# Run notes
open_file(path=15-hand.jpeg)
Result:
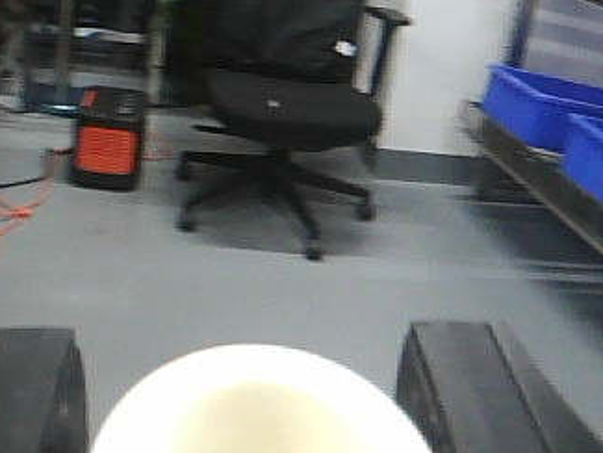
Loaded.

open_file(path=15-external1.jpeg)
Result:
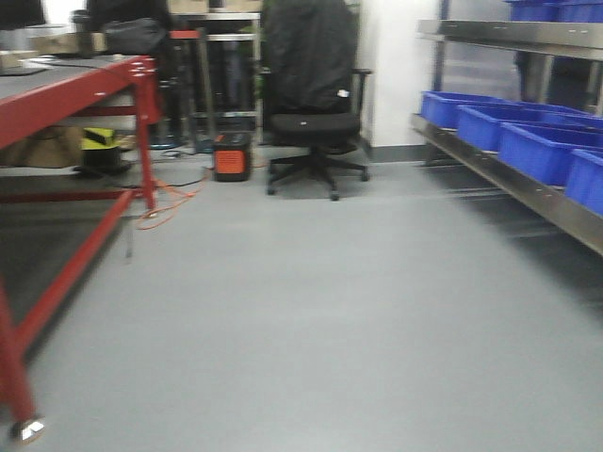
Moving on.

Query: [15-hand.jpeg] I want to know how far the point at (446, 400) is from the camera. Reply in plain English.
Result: 0.10 meters.
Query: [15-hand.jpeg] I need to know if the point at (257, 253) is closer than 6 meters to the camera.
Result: yep
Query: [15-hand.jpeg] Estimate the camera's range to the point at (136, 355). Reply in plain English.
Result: Roughly 2.11 meters.
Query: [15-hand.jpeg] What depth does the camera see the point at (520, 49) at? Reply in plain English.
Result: Approximately 3.28 meters.
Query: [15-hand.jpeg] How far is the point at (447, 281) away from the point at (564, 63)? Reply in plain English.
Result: 1.12 meters or so.
